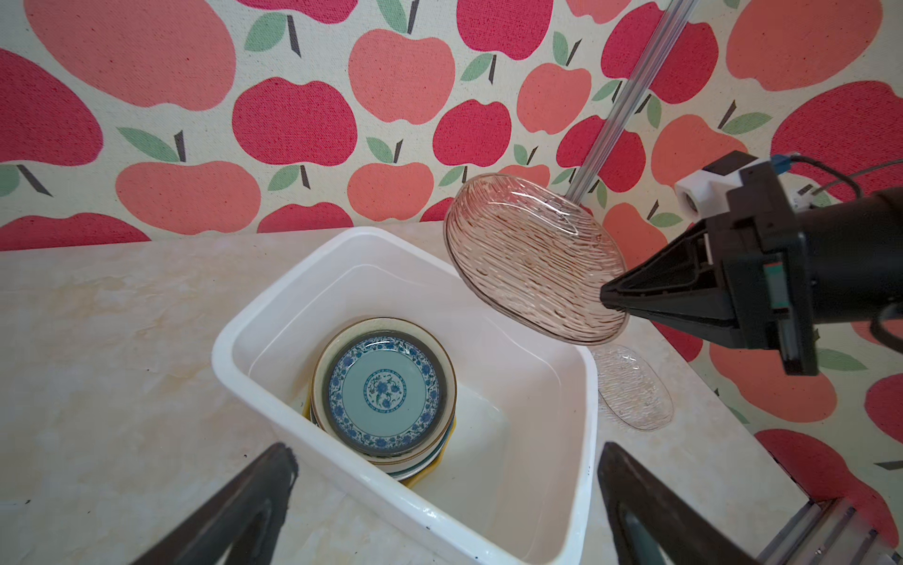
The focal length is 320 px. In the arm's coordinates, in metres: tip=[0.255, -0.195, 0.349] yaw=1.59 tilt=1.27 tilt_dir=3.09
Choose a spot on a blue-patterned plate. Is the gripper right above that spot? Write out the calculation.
Blue-patterned plate: at (384, 379)
Going straight down, the gripper lands: below the image
Gap right in the image ≈ -0.014 m
Gap up in the image ≈ 0.177 m
Image right, in the arm's axes = (cos(yaw), sin(yaw)) = (cos(1.59), sin(1.59)) = (-0.019, 1.000)
Image up, in the arm's axes = (-sin(yaw), cos(yaw)) = (-1.000, -0.019)
Move = gap right * image right + gap up * image up = -0.014 * (-0.019, 1.000) + 0.177 * (-1.000, -0.019) = (-0.177, -0.017) m
Goal = tip + move = (0.255, -0.195) + (-0.177, -0.017) = (0.078, -0.212) m
Distance to move = sqrt((-0.177)^2 + (-0.017)^2) = 0.178 m
Lined up (within 0.02 m)? 0.178 >= 0.02, so no
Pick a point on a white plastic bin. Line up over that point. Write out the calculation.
White plastic bin: at (543, 379)
Going straight down, the gripper lands: below the image
Gap right in the image ≈ 0.182 m
Gap up in the image ≈ 0.167 m
Image right, in the arm's axes = (cos(yaw), sin(yaw)) = (cos(1.59), sin(1.59)) = (-0.019, 1.000)
Image up, in the arm's axes = (-sin(yaw), cos(yaw)) = (-1.000, -0.019)
Move = gap right * image right + gap up * image up = 0.182 * (-0.019, 1.000) + 0.167 * (-1.000, -0.019) = (-0.170, 0.179) m
Goal = tip + move = (0.255, -0.195) + (-0.170, 0.179) = (0.085, -0.016) m
Distance to move = sqrt((-0.170)^2 + 0.179^2) = 0.247 m
Lined up before moving (within 0.02 m)? 0.247 >= 0.02, so no
